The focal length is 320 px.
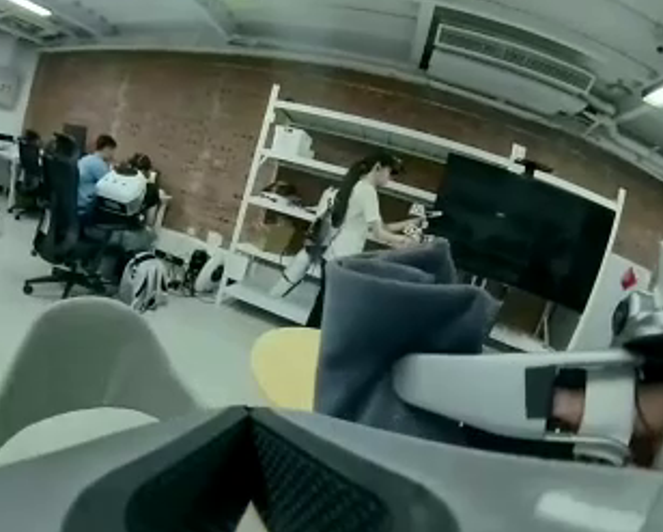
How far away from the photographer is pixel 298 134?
8.042 ft

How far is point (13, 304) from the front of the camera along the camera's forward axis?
1406mm

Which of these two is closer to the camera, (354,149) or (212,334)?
(212,334)

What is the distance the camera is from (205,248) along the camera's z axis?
3.31 meters

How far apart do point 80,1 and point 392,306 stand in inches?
187.37

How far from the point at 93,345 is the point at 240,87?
3255mm

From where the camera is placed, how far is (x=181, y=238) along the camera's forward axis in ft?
10.88

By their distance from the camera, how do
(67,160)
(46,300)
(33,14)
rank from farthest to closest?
(33,14) > (46,300) > (67,160)

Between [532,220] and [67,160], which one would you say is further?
[532,220]

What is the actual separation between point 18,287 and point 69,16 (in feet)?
11.10

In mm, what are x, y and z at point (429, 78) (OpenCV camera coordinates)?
(959, -1672, 2768)

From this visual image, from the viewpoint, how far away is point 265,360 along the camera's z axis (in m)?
0.79

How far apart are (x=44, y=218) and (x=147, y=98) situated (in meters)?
2.41

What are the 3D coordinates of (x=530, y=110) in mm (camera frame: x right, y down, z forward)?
(1897, -1367, 2754)

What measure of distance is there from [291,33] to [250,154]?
136.3 cm

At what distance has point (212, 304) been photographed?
2707mm

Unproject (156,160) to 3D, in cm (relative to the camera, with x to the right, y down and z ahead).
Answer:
(-197.3, -122.8, 324.5)

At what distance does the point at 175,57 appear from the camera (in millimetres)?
3065

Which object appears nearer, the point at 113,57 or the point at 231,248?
the point at 231,248

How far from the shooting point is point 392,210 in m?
2.95

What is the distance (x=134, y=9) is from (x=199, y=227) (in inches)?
108.58

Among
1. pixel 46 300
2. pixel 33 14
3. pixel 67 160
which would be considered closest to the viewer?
pixel 67 160

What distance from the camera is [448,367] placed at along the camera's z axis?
0.481 ft
